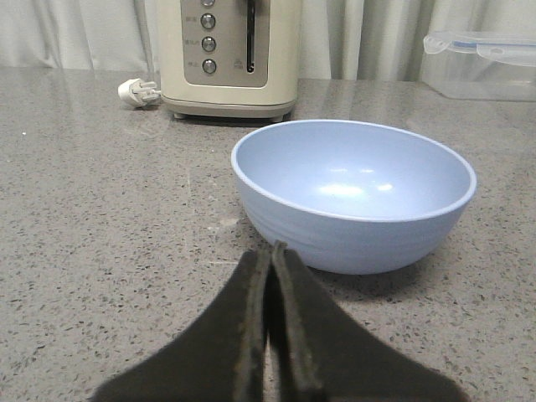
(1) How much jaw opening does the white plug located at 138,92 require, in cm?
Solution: 4.2 cm
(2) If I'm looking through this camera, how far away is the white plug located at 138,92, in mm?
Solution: 469 mm
